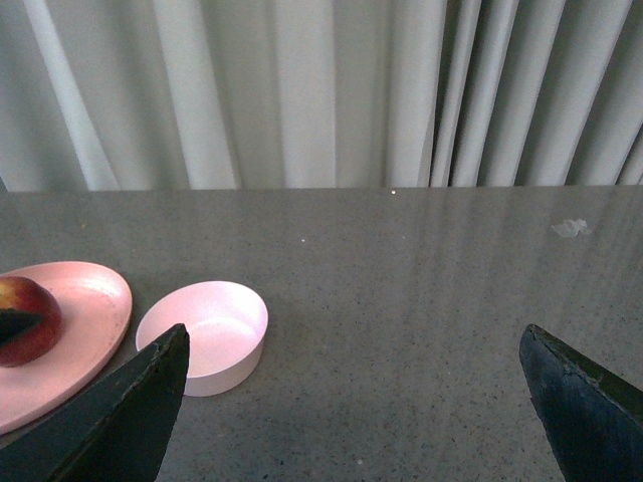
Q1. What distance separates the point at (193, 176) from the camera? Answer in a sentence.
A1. Measured from the camera, the point at (193, 176) is 71.7 centimeters away.

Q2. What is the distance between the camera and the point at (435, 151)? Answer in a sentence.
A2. The photo places the point at (435, 151) at a depth of 67.4 centimeters.

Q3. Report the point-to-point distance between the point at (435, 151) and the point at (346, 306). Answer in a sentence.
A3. Measured in 3D, the distance from the point at (435, 151) to the point at (346, 306) is 35.7 centimeters.

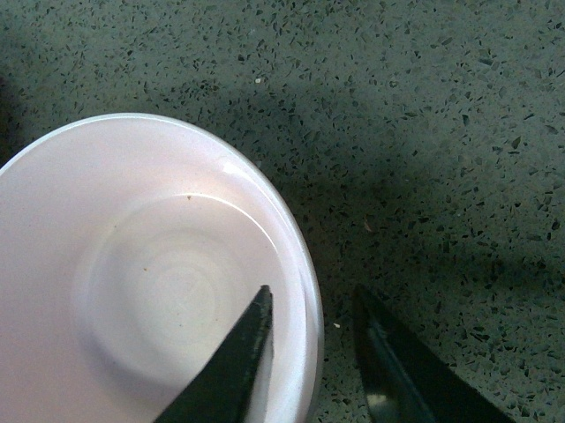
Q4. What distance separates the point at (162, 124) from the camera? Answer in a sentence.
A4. Measured from the camera, the point at (162, 124) is 9.3 centimeters away.

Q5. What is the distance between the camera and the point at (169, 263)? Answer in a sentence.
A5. The photo places the point at (169, 263) at a depth of 13.5 centimeters.

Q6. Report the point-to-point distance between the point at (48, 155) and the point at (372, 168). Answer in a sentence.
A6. Measured in 3D, the distance from the point at (48, 155) to the point at (372, 168) is 10.5 centimeters.

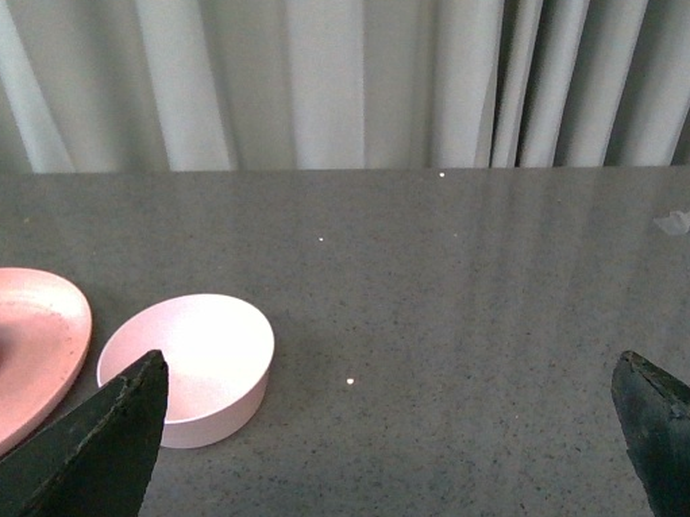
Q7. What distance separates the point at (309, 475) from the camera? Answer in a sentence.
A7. Measured from the camera, the point at (309, 475) is 34.6 centimeters away.

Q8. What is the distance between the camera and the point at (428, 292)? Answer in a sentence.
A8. The photo places the point at (428, 292) at a depth of 50.0 centimeters.

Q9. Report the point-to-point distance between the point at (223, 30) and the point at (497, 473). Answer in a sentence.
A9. Measured in 3D, the distance from the point at (223, 30) to the point at (497, 473) is 56.0 centimeters.

